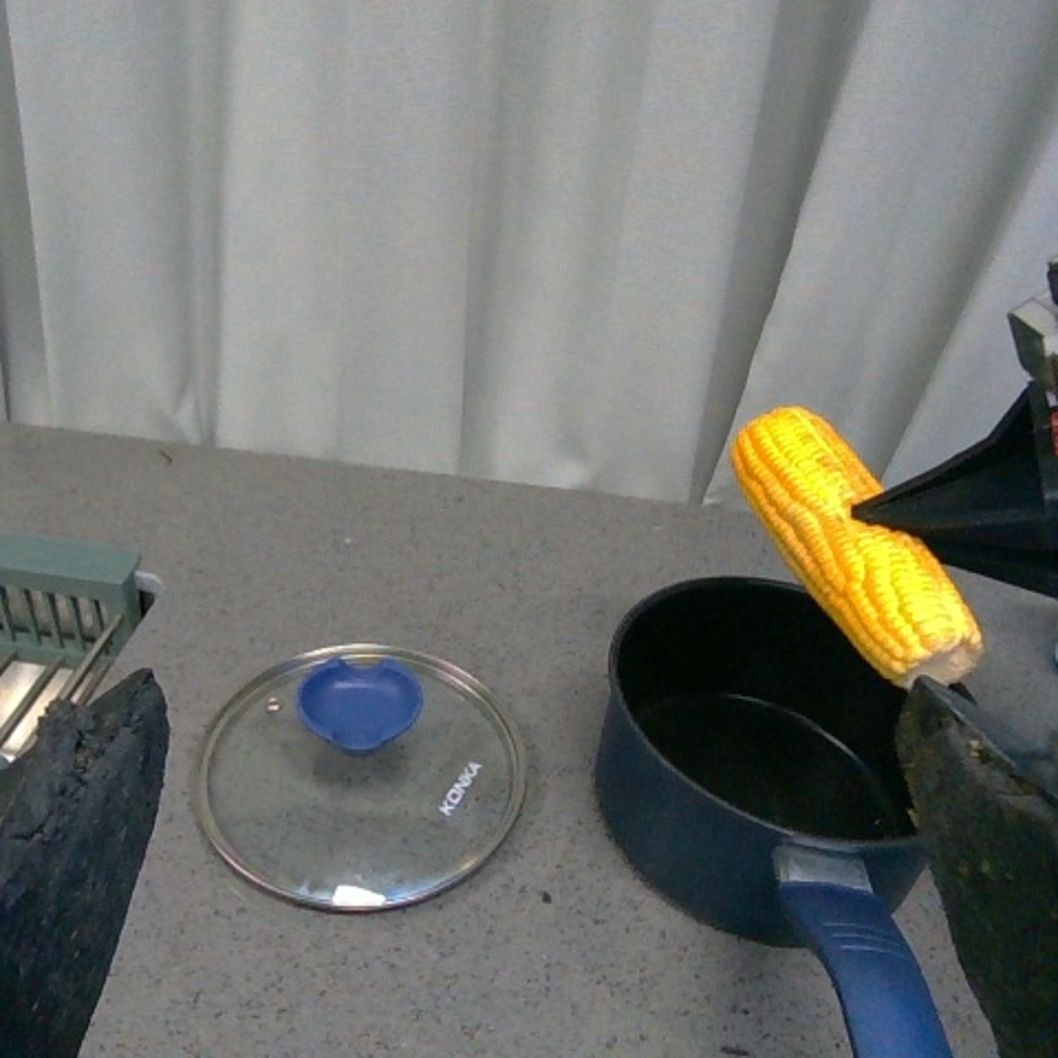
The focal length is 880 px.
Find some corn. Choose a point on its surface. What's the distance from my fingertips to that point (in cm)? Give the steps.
Where the fingertips would meet: pixel (533, 704), depth ≈ 10.2 cm
Corn: pixel (878, 583), depth ≈ 29.9 cm
Forward = object depth - fingertip depth = 29.9 - 10.2 = 19.7 cm
Right of the fingertips ≈ 13.8 cm
Down from the fingertips ≈ -0.5 cm
Straight-line distance = √(forward² + right² + down²) = √(19.7² + 13.8² + (-0.5)²) = 24.1 cm
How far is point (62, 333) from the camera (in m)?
0.69
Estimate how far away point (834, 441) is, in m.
0.34
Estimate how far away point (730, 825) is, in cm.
34.5
